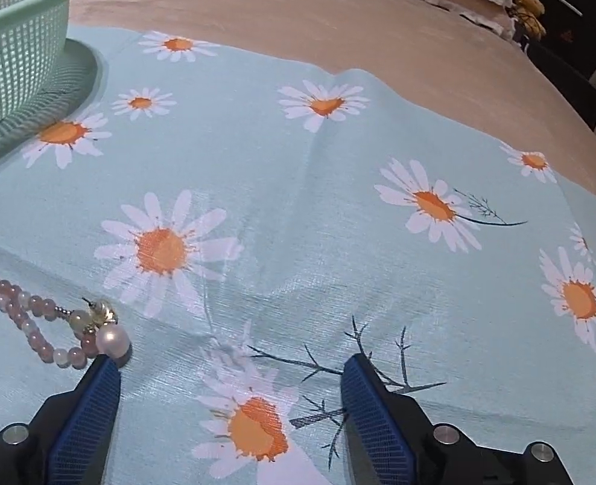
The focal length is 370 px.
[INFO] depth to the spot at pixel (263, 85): 0.232 m
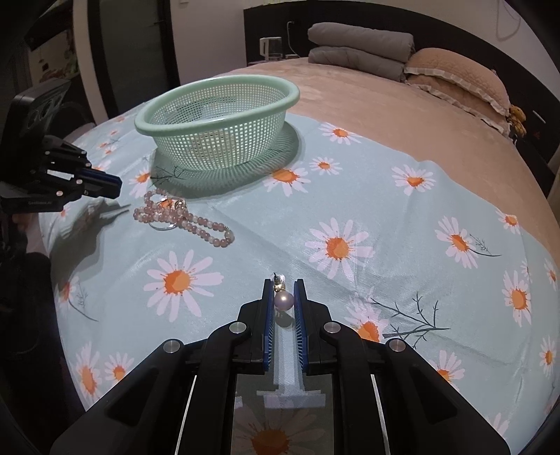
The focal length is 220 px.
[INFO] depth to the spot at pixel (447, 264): 0.146 m
